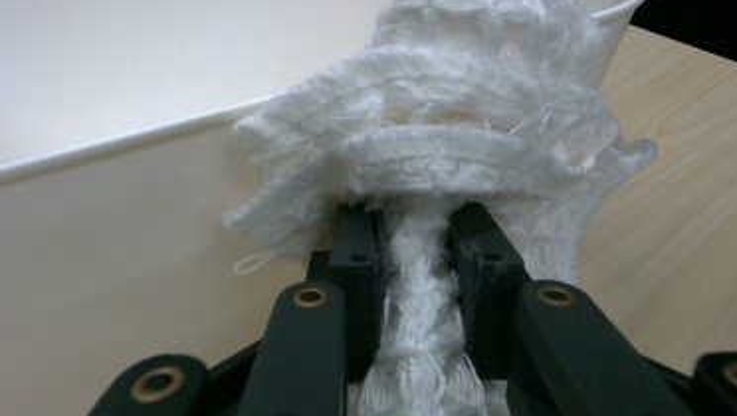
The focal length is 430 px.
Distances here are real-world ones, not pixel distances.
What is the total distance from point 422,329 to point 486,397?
17 millimetres

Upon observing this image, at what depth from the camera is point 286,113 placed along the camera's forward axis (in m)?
0.092

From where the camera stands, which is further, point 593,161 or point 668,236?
point 668,236

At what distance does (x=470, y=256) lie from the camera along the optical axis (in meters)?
0.081

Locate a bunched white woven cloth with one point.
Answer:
(448,129)

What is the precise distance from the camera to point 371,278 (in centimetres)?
7.6

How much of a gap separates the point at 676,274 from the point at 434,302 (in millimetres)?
200

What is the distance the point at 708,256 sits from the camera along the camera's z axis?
0.737 ft

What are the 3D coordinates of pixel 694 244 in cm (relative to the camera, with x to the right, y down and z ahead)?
(17.7, 2.0, 23.0)

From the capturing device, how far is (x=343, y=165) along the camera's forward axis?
9.0 centimetres

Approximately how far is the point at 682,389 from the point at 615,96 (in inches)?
12.52

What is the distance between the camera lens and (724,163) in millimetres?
268

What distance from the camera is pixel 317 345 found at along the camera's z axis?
2.35 inches

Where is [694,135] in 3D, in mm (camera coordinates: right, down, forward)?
(222, -49, 288)

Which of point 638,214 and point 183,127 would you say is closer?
point 183,127

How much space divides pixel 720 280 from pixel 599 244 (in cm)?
5.7

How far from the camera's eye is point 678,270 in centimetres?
22.0

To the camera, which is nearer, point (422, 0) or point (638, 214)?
point (422, 0)
